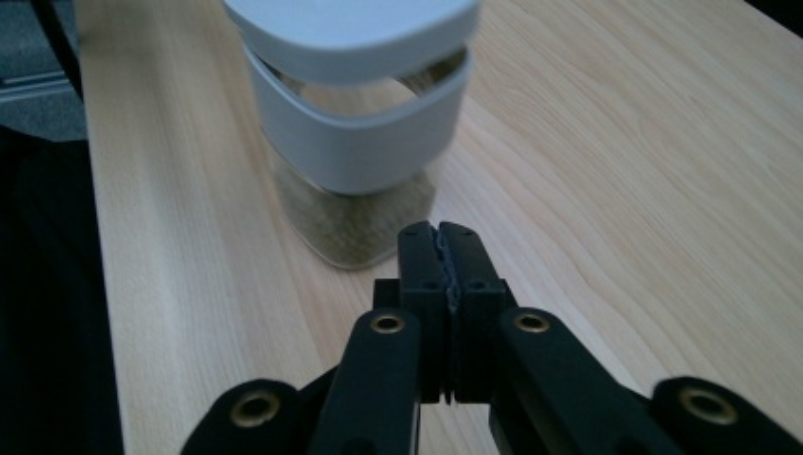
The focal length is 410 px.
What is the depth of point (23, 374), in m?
0.209
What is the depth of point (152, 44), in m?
0.297
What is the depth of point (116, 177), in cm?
23.3
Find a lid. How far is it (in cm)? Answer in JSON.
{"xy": [332, 42], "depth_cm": 12.0}
